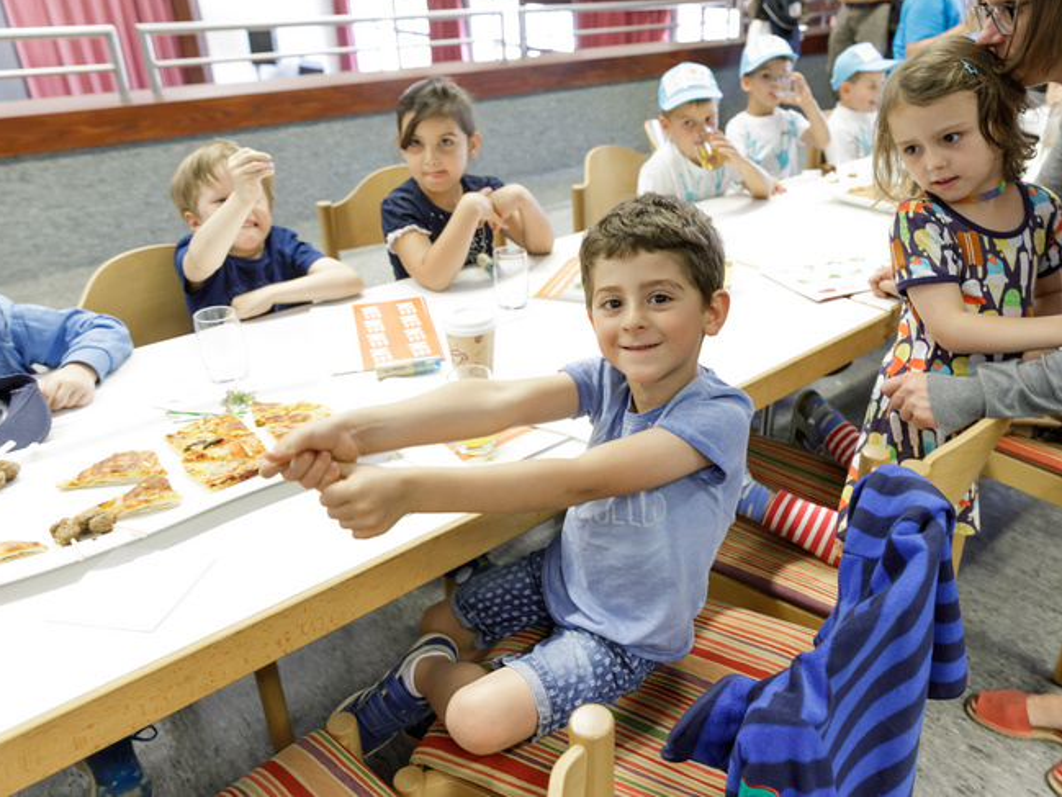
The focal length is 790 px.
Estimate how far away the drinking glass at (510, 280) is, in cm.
177.1
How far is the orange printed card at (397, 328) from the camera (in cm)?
164.6
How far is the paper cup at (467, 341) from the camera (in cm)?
141.3
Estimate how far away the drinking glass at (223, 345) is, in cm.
136.0
